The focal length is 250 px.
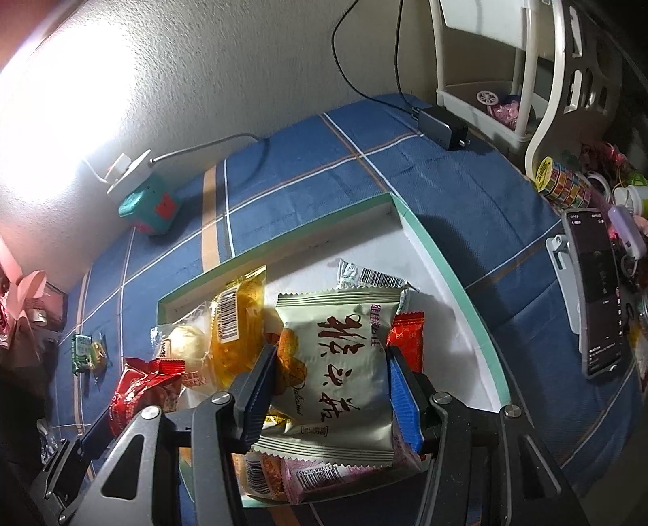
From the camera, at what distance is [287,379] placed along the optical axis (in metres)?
0.104

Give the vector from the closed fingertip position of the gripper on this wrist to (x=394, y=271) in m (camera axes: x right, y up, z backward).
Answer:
(0.061, 0.049, -0.097)

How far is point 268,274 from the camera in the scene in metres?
0.256

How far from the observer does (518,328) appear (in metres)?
0.175

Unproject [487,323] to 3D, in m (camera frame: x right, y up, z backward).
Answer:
(0.140, -0.034, -0.186)

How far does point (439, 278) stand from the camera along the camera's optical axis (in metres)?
0.205

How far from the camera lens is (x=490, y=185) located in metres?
0.242

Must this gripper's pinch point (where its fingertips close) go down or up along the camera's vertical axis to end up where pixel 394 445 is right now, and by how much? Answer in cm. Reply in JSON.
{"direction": "down", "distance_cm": 3.8}

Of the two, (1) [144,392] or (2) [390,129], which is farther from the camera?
(2) [390,129]

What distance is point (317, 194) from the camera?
0.953 ft

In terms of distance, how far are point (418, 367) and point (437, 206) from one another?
0.177 m

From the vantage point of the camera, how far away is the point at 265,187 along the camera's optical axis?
0.320m

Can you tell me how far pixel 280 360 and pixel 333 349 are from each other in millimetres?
25

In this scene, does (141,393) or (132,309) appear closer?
(141,393)

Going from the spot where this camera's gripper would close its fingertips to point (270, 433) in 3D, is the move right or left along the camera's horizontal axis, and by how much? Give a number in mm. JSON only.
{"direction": "left", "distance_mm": 29}

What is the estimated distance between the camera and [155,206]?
0.305 metres

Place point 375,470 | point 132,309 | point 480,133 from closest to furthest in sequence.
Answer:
point 375,470
point 132,309
point 480,133

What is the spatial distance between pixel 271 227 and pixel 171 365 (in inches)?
7.68

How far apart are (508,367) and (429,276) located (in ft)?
0.369

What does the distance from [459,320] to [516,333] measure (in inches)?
2.43

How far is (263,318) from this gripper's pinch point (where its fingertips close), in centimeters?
10.5

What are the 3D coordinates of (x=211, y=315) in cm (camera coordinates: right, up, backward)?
(-10.3, -2.7, -20.1)

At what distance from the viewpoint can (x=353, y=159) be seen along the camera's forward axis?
1.004ft

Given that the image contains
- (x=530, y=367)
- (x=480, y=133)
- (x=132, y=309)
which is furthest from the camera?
(x=480, y=133)

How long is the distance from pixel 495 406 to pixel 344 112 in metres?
0.479

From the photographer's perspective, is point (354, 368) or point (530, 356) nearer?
point (354, 368)

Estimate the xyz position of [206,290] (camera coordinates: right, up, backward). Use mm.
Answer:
(-135, -7, -253)
